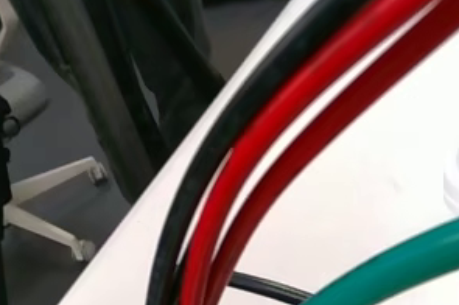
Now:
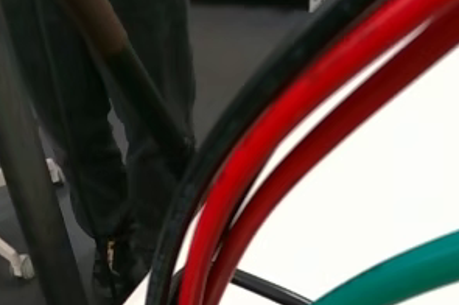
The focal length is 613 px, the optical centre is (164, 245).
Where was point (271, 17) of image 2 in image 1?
[273, 5]
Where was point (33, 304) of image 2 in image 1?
hidden
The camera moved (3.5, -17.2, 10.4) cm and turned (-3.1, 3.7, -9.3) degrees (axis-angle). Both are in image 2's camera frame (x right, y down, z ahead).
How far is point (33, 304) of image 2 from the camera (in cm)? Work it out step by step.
Same point in image 1: hidden, so can't triangulate
Depth by eye ~ 146.0 cm
